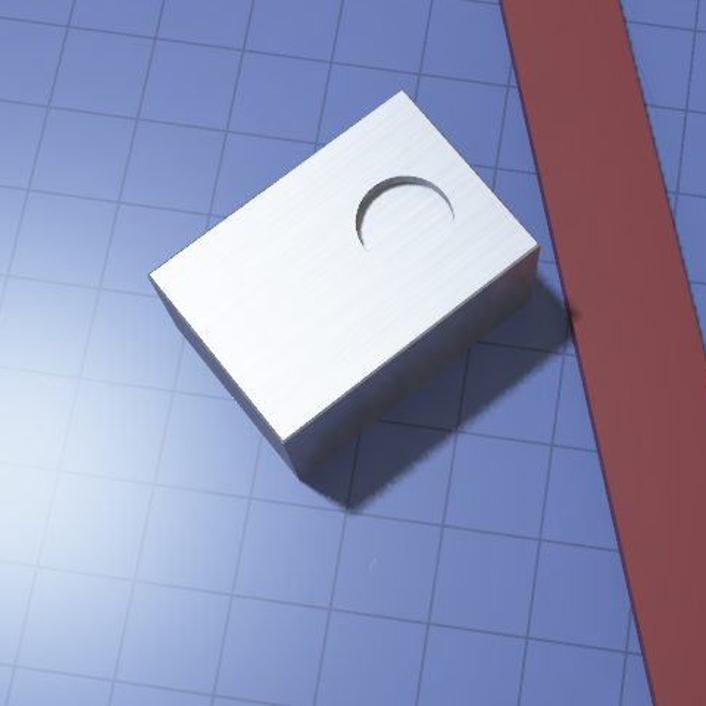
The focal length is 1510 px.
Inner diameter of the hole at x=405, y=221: 2.0 cm
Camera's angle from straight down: 17 deg
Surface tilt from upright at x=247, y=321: 90 deg
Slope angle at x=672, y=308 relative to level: 0 deg
